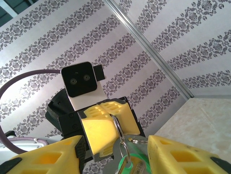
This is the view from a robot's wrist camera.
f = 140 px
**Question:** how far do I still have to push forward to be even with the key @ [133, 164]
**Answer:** 6 millimeters

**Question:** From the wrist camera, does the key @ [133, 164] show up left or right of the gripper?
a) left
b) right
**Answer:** b

